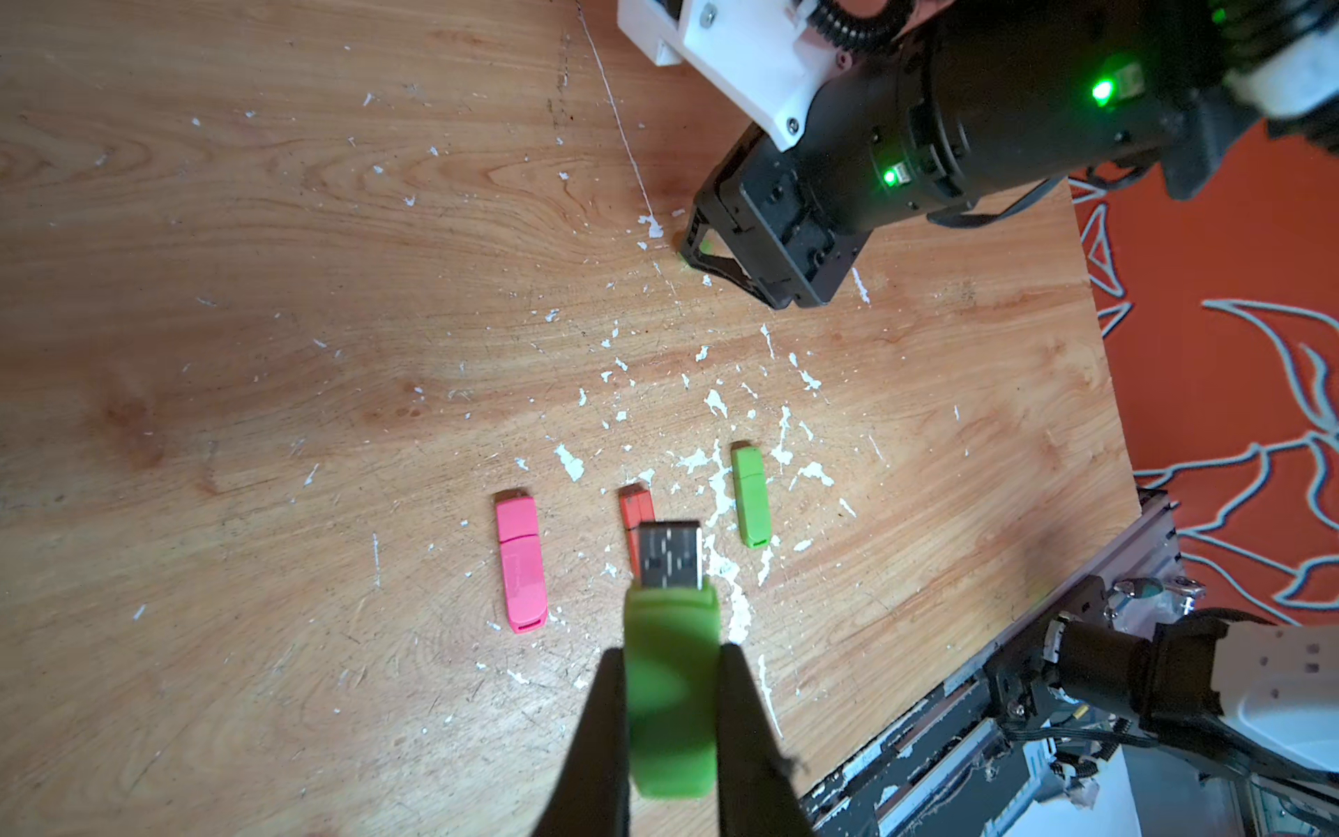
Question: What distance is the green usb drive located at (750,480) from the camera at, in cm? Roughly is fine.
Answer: about 29 centimetres

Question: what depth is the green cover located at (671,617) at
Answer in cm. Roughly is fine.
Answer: about 8 centimetres

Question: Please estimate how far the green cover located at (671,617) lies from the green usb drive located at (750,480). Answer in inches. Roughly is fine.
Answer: about 8 inches

